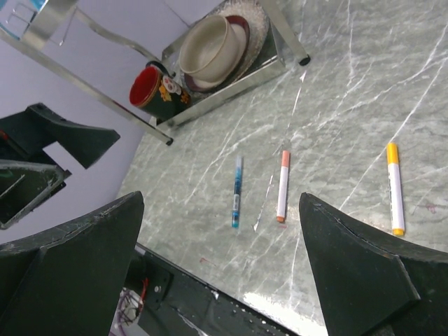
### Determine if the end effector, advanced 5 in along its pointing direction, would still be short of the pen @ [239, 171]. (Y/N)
Y

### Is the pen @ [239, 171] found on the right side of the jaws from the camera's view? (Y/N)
Y

